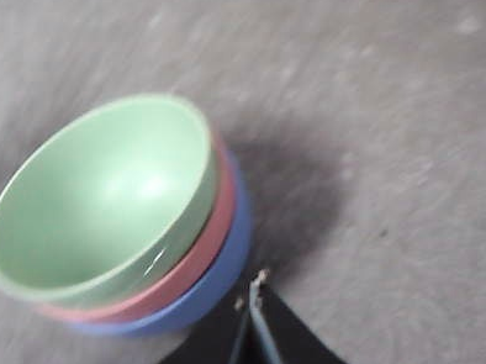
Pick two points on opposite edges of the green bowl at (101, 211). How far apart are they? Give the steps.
True size ~ 14.1 cm
Opposite edges: (16, 296), (200, 112)
Size in pixels = sqrt((200 - 16)**2 + (296 - 112)**2) = 260 px
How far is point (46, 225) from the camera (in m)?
0.376
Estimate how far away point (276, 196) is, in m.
0.409
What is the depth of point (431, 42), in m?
0.429
